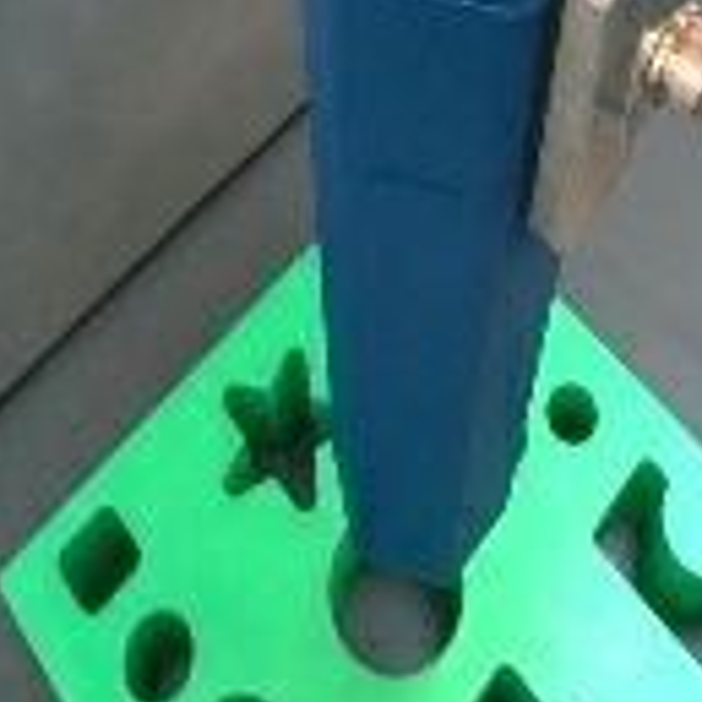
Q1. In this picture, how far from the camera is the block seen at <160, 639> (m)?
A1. 0.359 m, roughly.

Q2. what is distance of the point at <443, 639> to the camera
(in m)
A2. Its depth is about 0.378 m.

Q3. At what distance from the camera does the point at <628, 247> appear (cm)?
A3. It's 44.8 cm away.

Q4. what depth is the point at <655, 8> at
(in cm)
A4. It's 10.6 cm away.

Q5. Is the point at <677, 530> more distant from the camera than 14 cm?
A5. yes

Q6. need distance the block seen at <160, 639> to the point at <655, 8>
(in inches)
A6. About 12.0 in.

